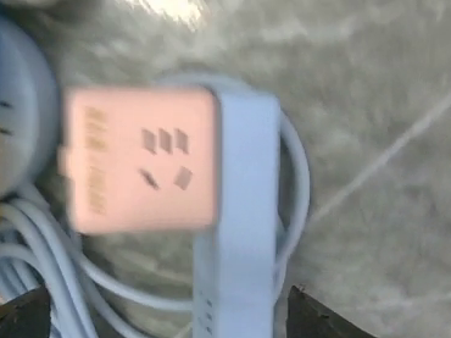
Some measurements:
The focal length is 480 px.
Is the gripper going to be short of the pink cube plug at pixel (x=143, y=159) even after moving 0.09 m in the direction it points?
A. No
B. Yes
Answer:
A. No
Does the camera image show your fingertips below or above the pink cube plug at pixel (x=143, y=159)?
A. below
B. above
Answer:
A. below
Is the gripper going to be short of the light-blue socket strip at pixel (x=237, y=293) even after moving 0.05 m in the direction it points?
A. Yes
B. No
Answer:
B. No
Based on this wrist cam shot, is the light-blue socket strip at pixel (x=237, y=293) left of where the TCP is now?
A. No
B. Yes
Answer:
A. No
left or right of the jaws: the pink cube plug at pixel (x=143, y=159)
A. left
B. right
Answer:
A. left
